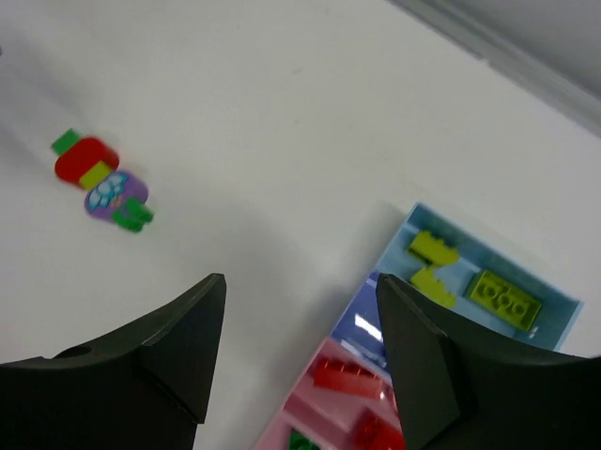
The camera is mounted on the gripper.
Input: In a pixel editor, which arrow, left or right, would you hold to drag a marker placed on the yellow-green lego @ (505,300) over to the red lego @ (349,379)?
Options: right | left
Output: left
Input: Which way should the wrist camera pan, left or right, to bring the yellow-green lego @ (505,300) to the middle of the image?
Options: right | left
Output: right
